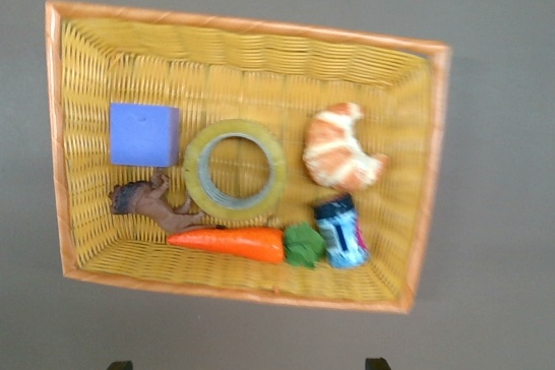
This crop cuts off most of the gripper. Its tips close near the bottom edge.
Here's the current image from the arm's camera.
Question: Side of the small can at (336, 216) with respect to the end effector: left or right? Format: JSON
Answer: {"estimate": "right"}

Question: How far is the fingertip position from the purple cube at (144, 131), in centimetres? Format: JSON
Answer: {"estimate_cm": 30.7}

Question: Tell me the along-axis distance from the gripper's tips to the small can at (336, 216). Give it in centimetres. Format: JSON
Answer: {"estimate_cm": 27.7}

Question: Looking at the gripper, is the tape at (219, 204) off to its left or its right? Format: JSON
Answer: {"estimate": "left"}

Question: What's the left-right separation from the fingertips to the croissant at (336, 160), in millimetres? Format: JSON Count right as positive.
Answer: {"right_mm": 77}

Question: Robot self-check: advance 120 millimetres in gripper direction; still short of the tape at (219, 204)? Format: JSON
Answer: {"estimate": true}

